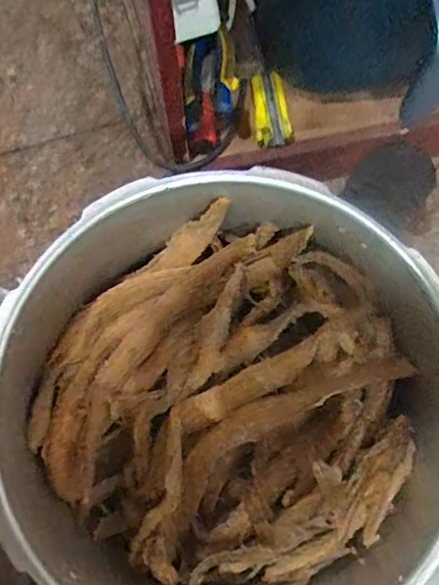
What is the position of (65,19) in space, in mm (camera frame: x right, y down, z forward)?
(-216, -383, 750)

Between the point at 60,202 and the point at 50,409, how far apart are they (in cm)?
29.4

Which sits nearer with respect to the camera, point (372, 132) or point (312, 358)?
point (312, 358)

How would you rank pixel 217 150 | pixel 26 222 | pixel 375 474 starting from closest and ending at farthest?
pixel 375 474 → pixel 217 150 → pixel 26 222

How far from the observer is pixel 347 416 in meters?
0.46

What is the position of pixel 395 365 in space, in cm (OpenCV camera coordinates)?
(14.8, 6.2, 44.1)

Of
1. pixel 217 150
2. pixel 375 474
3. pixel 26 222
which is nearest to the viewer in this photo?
pixel 375 474

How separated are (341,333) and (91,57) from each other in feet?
1.61

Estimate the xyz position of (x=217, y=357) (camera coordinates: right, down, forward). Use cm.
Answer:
(-0.2, 6.2, 49.9)

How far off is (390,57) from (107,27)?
0.39 metres

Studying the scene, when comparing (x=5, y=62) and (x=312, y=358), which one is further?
(x=5, y=62)

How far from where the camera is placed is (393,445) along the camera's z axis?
0.41 m

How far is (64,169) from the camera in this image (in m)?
0.66

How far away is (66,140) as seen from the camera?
2.198 ft

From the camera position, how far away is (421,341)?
432 millimetres

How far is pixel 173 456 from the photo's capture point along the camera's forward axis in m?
0.46

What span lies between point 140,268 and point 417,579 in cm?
34.4

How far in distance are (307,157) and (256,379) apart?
0.828 feet

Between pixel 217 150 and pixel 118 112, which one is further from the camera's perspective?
pixel 118 112

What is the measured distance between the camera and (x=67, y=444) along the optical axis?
42.4 cm

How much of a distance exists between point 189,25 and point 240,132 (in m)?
0.11

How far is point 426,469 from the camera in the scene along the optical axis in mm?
426

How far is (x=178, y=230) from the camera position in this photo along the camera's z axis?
488 millimetres
